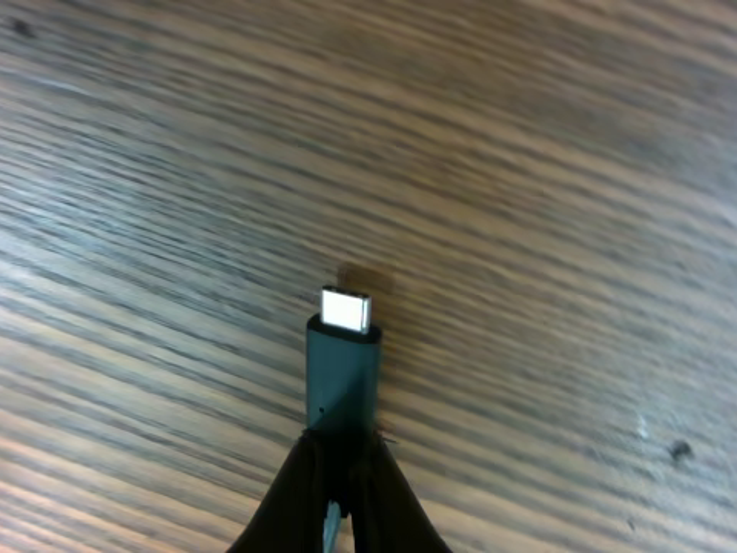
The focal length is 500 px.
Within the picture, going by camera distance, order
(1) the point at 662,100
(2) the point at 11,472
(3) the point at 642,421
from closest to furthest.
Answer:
(1) the point at 662,100, (3) the point at 642,421, (2) the point at 11,472

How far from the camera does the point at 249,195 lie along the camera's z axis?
0.255 ft

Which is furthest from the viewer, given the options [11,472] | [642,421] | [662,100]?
[11,472]

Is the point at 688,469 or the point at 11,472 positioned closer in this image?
the point at 688,469

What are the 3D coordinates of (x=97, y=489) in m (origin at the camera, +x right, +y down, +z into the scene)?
(-0.063, 0.049, 0.111)

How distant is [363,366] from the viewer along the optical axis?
8.3 cm

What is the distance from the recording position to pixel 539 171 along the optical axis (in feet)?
0.235

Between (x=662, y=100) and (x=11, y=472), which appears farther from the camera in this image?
(x=11, y=472)

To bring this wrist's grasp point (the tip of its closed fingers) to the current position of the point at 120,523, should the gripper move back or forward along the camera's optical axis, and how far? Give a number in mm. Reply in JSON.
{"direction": "forward", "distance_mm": 20}

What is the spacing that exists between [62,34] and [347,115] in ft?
0.145

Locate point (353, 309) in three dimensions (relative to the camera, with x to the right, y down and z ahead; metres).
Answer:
(-0.002, 0.005, 0.081)

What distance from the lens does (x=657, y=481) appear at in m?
0.091

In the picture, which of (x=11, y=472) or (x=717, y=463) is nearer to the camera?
(x=717, y=463)

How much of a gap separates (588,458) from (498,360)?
2.6cm

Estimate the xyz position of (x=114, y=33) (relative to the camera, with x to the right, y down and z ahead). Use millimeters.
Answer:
(-37, -35, 70)

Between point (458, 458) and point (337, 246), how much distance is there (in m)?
0.047

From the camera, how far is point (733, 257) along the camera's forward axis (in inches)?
2.89

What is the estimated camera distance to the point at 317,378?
0.282 ft

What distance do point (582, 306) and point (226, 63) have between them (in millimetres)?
65

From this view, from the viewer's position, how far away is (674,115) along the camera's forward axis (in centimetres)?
6.7

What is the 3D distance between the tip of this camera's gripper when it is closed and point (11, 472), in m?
0.083

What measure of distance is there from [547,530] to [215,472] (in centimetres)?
6.8

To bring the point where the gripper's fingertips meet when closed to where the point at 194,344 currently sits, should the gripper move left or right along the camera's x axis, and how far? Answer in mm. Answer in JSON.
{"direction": "left", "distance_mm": 27}

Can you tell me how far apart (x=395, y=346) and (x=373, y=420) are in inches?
0.58

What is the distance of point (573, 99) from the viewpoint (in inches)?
2.65

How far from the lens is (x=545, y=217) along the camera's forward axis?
0.074 meters

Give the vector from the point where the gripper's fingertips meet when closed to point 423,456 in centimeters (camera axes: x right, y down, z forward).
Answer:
(1.6, 0.0, 0.1)
